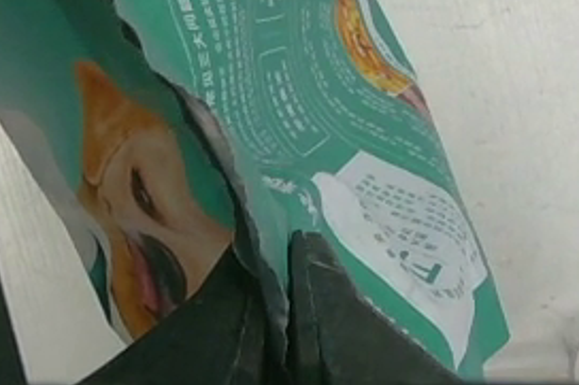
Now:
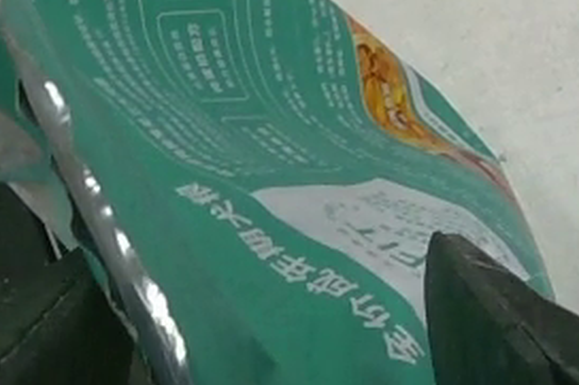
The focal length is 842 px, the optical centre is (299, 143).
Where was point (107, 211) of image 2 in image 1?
moved
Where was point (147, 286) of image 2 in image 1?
moved
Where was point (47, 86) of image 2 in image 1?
moved
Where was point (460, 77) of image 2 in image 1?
out of view
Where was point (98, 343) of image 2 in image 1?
on the gripper
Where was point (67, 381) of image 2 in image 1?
on the gripper
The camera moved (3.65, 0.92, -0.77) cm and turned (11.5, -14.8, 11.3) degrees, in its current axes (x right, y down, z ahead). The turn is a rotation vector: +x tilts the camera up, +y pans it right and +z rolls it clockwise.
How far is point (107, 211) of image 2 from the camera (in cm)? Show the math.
Match in image 1: it moved, so can't triangulate
Depth ≈ 11.9 cm
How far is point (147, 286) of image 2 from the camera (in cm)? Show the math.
Match in image 1: it moved, so can't triangulate
Depth ≈ 11.7 cm
